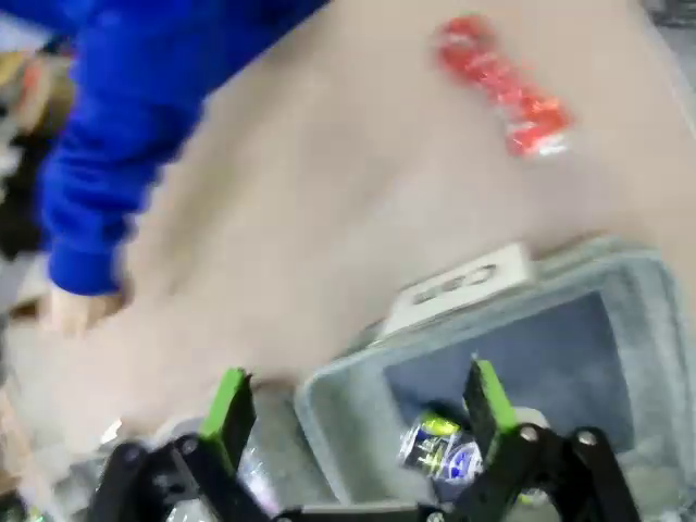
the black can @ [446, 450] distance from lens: 0.298 m
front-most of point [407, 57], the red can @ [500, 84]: the red can @ [500, 84]
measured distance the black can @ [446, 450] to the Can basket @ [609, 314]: 0.174 m
